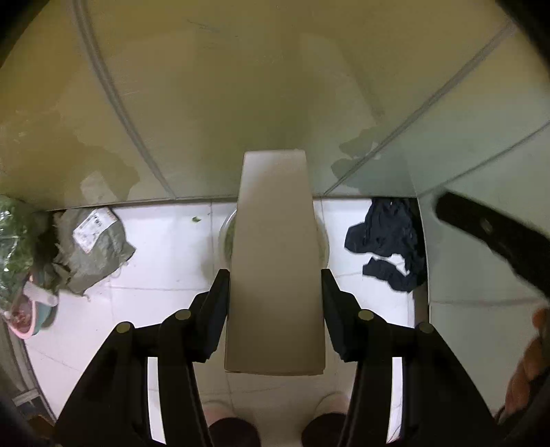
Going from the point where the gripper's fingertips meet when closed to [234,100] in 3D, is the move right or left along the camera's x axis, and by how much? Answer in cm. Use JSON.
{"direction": "left", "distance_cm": 3.9}

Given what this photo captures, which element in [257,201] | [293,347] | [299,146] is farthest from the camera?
[299,146]

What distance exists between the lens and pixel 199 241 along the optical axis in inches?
17.75

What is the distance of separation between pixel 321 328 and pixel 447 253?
54.8 cm

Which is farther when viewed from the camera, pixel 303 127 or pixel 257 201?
pixel 303 127

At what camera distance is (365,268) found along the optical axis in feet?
1.73

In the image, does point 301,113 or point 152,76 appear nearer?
point 152,76

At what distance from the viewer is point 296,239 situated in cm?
12.4

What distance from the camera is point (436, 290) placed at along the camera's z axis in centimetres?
45.4

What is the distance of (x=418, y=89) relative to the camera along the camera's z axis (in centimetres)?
15.1

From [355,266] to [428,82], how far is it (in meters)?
0.47

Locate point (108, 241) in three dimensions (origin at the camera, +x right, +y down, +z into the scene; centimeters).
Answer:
(-37.3, 4.4, 36.4)

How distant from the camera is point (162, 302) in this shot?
39.9 cm

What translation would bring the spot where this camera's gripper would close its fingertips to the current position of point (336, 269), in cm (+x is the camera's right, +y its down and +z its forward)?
(15.5, 8.4, 37.9)

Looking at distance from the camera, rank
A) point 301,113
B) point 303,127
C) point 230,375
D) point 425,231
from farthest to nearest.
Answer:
point 425,231, point 230,375, point 303,127, point 301,113

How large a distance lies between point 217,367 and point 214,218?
35.3 cm

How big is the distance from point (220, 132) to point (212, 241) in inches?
11.23

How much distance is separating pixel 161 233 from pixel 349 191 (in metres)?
0.45

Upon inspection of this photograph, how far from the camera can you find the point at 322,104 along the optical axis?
191mm

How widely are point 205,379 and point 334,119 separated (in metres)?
0.56

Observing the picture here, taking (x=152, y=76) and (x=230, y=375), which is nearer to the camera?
(x=152, y=76)

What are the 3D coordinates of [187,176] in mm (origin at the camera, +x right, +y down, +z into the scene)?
(-147, -76, 327)

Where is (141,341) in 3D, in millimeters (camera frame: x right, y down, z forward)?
(-52, 46, 60)

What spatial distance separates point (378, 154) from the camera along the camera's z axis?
0.30m

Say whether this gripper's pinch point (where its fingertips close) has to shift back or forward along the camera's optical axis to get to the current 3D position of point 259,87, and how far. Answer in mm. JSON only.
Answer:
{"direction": "forward", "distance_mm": 33}

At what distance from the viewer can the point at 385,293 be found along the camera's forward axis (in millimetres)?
528

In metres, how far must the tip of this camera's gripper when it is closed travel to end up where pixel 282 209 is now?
0.04
